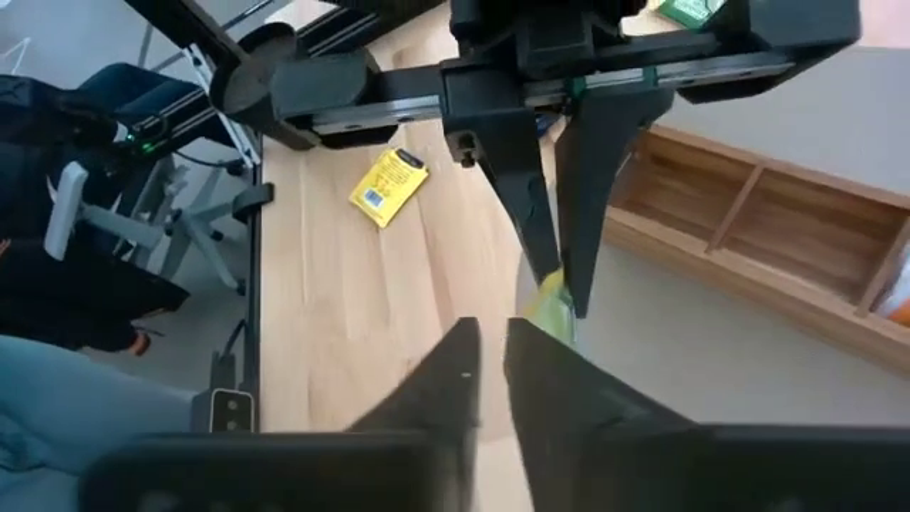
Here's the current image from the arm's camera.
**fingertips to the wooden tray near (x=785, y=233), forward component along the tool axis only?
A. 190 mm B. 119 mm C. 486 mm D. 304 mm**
A. 190 mm

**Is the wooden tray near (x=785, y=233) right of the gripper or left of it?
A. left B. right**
B. right

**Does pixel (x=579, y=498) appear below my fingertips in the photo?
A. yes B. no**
A. yes

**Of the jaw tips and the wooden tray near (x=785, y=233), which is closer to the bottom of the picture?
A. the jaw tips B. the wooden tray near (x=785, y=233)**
A. the jaw tips

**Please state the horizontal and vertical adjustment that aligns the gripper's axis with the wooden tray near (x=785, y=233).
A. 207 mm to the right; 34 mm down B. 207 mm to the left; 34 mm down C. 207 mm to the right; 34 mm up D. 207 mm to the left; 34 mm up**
A. 207 mm to the right; 34 mm down

